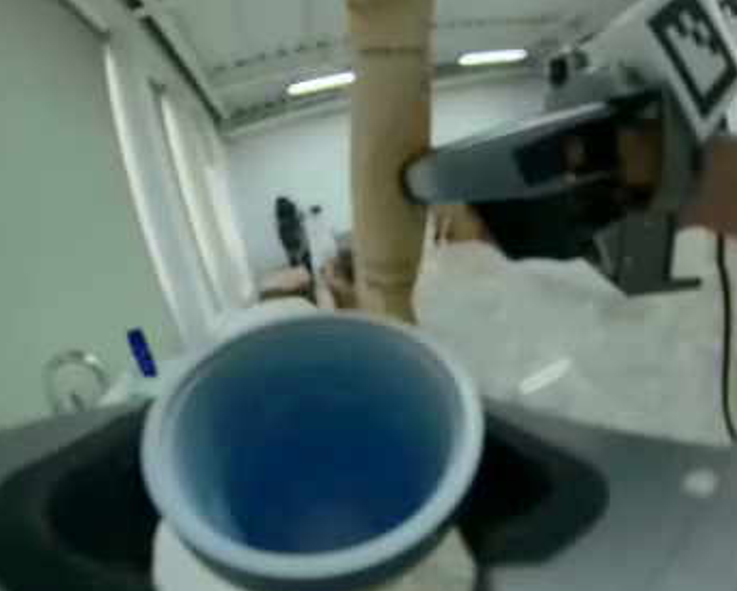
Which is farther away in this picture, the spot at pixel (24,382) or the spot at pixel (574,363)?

It would be the spot at pixel (574,363).

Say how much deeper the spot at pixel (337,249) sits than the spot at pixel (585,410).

It's 1.21 metres deeper.

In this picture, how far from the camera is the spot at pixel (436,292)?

I'd estimate 3.24 metres.

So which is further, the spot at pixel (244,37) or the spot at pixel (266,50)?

That's the spot at pixel (266,50).

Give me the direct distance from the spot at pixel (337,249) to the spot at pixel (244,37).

My estimate is 2.25 metres.

